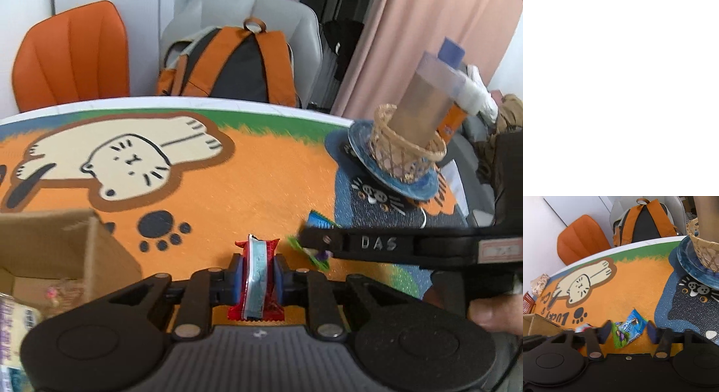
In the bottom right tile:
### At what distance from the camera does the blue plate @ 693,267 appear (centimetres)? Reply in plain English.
The blue plate @ 693,267 lies at roughly 14.6 cm from the camera.

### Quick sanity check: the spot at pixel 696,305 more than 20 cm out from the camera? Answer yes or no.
no

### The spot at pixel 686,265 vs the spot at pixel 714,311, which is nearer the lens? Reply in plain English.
When the spot at pixel 686,265 and the spot at pixel 714,311 are compared by distance to the camera, the closer is the spot at pixel 714,311.

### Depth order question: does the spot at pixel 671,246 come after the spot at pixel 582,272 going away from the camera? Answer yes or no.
no

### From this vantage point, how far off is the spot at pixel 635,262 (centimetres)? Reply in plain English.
Along the camera's viewing axis, the spot at pixel 635,262 is 26.7 cm out.

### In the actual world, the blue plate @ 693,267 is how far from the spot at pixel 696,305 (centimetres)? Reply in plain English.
Measured point to point, the blue plate @ 693,267 and the spot at pixel 696,305 are 6.0 cm apart.

